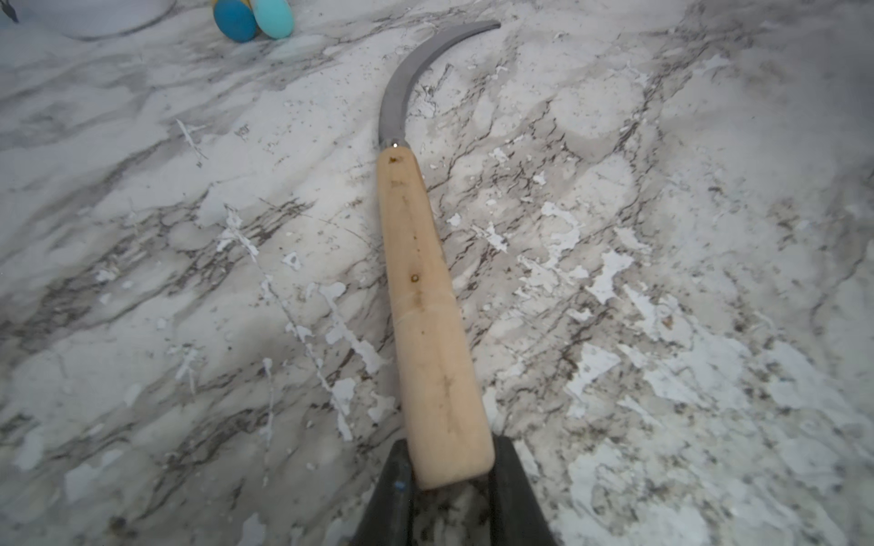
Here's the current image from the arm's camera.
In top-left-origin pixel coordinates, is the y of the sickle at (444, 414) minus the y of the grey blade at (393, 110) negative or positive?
Positive.
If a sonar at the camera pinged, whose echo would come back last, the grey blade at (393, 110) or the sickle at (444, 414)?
The grey blade.
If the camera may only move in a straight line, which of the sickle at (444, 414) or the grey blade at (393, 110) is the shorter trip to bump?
The sickle.
